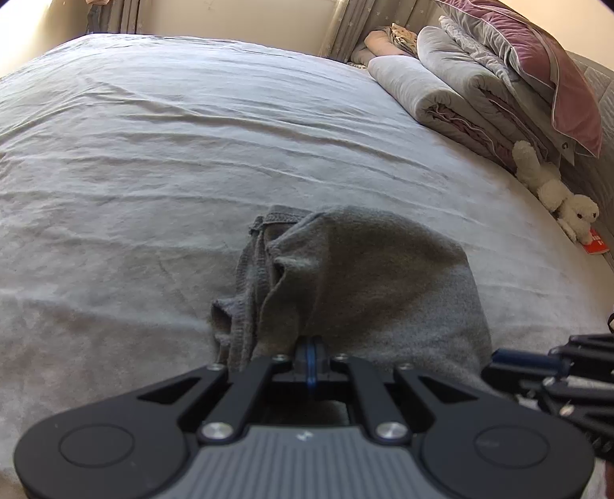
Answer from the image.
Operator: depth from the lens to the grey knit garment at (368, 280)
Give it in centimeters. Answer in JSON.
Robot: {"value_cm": 17.4}
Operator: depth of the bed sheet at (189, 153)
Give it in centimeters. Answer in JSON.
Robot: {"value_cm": 28.0}
